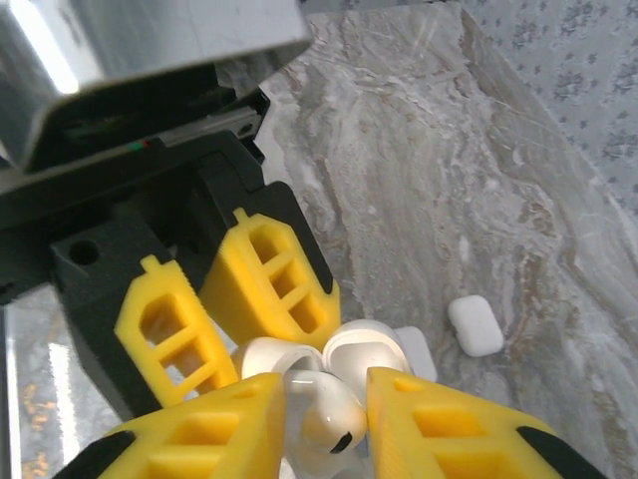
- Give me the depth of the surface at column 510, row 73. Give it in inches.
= 24.1
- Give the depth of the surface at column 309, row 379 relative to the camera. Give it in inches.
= 3.9
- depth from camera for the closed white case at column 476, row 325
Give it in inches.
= 15.0
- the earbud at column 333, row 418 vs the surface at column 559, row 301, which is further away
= surface at column 559, row 301
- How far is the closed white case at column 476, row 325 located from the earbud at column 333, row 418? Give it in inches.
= 12.8
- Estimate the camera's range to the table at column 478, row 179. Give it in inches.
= 19.5
